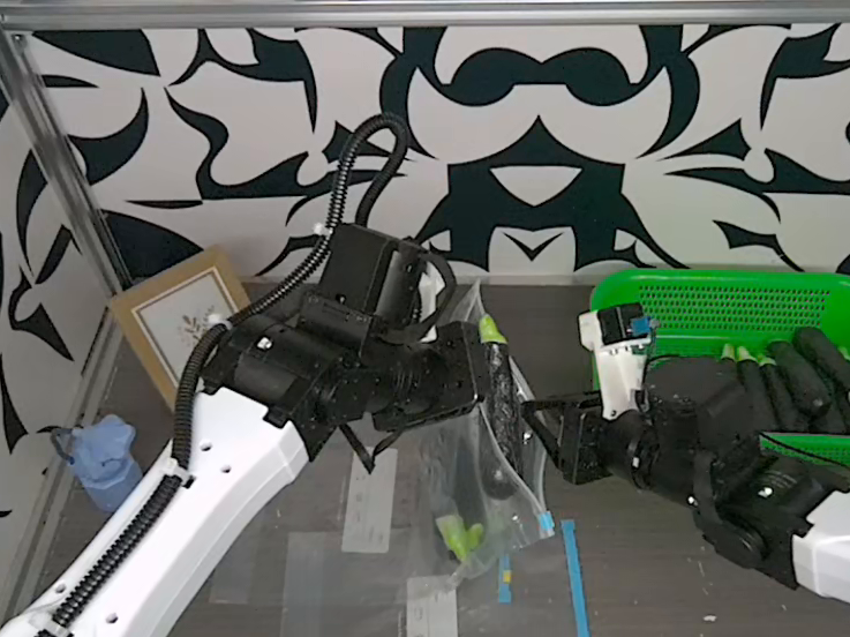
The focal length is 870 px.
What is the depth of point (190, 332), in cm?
103.1
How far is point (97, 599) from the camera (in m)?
0.435
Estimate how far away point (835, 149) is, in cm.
111.8
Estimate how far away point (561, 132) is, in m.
1.089
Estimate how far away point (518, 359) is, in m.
0.788
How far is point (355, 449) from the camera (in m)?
0.604
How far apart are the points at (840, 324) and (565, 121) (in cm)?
42.2
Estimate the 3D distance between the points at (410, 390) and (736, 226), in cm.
73.6
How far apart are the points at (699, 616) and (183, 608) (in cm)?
60.7
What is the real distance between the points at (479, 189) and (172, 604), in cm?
80.0
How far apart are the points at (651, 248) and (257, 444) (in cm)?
85.9
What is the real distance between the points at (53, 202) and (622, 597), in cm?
85.6
